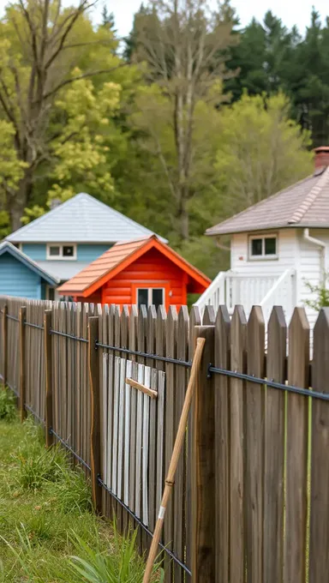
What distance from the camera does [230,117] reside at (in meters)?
44.2

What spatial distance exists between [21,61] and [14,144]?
32.4 ft

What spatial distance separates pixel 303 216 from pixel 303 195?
69.7 inches

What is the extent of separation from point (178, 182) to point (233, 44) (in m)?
8.94

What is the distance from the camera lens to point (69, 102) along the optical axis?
41969mm

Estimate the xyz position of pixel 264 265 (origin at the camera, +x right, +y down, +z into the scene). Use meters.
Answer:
(3.12, -0.82, 24.33)

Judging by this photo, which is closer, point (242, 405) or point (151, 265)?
point (242, 405)

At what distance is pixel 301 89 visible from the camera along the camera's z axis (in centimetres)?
5647

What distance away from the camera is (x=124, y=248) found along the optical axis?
21.2 m

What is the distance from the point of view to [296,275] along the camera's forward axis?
73.3 feet

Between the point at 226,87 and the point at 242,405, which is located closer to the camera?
the point at 242,405

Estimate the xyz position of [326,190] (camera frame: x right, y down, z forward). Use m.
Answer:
(5.03, -3.12, 24.14)

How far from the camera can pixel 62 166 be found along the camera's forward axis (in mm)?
40250

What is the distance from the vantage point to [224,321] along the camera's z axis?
3.97 m

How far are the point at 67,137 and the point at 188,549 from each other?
3959 centimetres

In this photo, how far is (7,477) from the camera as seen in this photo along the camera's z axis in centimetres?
718

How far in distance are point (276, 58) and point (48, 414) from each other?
174 ft

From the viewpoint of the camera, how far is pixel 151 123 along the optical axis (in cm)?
4456

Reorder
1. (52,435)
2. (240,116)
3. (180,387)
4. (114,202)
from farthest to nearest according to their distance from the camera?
(114,202) → (240,116) → (52,435) → (180,387)

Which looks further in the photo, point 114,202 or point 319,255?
point 114,202

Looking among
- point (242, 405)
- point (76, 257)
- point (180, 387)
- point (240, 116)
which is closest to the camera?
point (242, 405)

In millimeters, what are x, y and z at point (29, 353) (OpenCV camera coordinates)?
(-1811, 833, 10445)

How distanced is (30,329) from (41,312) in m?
1.00
